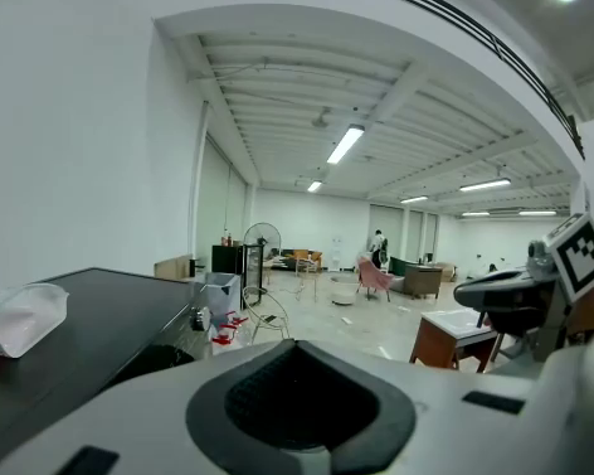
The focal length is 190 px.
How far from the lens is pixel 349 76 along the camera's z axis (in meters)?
1.601

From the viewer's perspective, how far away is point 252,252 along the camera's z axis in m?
3.096

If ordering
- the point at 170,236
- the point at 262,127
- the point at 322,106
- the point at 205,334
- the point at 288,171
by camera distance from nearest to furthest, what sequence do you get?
the point at 205,334, the point at 170,236, the point at 322,106, the point at 262,127, the point at 288,171

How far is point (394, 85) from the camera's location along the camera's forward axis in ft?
5.134

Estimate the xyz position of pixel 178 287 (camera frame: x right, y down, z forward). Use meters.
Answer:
(-0.340, 0.141, 0.478)

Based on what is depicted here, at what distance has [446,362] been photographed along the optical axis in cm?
96.9

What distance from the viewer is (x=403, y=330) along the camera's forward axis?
2569mm

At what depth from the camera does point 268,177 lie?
18.779ft

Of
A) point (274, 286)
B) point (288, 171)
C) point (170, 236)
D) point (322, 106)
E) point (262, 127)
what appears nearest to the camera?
point (170, 236)

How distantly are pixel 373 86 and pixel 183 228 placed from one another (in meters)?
2.513

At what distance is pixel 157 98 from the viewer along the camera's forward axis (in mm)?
1040

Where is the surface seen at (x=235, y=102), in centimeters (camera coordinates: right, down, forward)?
(-80.0, -180.7, 218.7)

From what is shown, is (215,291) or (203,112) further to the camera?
(203,112)

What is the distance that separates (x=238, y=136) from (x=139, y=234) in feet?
8.785

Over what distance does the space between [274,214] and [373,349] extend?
487.8 cm

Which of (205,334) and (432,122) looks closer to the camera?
(205,334)

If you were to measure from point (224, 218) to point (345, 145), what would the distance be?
2.549m

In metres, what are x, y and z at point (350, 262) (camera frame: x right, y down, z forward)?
(1.783, 0.831, 6.157)

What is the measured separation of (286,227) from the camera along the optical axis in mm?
6147

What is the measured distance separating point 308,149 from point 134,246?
3422 millimetres

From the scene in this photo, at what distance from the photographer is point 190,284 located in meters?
0.527

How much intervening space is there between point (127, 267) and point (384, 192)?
5957 millimetres
